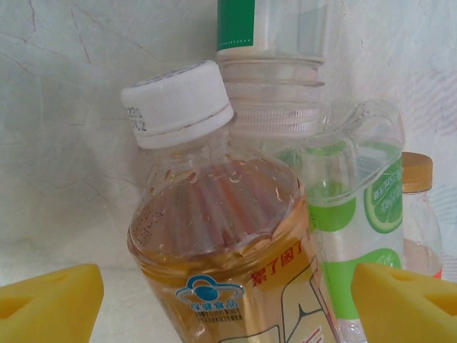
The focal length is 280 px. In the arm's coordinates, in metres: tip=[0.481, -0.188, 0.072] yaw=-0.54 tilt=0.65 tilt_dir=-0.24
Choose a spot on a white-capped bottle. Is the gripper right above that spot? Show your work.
White-capped bottle: pixel (222, 244)
Where the gripper would land: (226, 278)
Gap right in the image ≈ -0.010 m
Gap up in the image ≈ 0.022 m
Image right, in the arm's axes = (cos(yaw), sin(yaw)) = (cos(-0.54), sin(-0.54)) = (0.858, -0.514)
Image up, in the arm's axes = (-sin(yaw), cos(yaw)) = (0.514, 0.858)
Move = gap right × image right + gap up × image up = -0.010 × (0.858, -0.514) + 0.022 × (0.514, 0.858) = (0.003, 0.024) m
New position = tip + move = (0.481, -0.188) + (0.003, 0.024) = (0.484, -0.164) m
Length of the move = √(0.003² + 0.024²) = 0.024 m
Lined up (within 0.02 m)? 0.024 ≥ 0.02, so no
